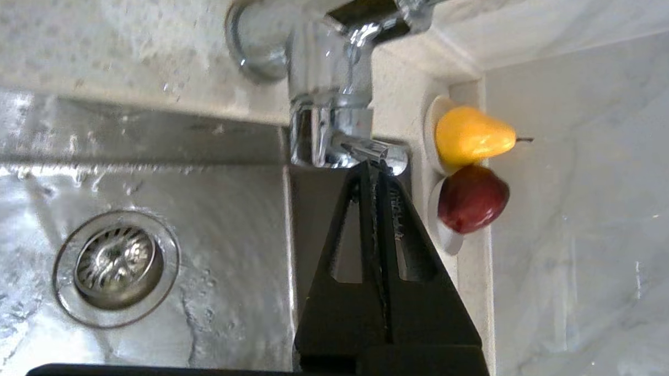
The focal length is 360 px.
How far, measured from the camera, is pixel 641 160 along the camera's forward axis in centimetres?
41.1

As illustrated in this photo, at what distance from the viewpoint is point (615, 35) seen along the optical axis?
409 mm

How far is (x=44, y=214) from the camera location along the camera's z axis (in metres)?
0.338

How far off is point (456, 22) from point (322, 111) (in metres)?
0.255

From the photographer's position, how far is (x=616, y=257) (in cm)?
42.4

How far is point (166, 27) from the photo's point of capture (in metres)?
0.207

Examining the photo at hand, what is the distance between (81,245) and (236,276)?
0.198 meters

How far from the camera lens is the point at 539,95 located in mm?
476

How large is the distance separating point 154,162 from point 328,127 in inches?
11.66

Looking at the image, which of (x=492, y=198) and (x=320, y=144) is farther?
(x=492, y=198)

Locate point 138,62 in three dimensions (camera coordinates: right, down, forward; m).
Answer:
(-0.106, -0.068, 0.195)

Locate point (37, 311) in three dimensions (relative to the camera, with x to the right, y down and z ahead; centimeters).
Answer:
(-27.7, 11.5, 33.4)

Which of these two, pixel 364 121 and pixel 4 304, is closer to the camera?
pixel 364 121

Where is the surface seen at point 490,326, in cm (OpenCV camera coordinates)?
(22.1, 19.5, 50.3)

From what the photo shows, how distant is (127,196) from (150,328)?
6.08 inches

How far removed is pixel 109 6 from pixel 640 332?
0.584 metres

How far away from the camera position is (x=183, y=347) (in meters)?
0.440

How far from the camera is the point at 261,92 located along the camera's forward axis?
0.257m

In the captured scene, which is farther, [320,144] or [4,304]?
[4,304]

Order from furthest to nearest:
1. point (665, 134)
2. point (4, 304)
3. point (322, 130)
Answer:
point (665, 134)
point (4, 304)
point (322, 130)

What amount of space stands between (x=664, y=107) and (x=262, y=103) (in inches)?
17.58

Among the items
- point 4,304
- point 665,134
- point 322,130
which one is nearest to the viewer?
point 322,130

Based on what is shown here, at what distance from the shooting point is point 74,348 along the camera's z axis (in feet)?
1.158
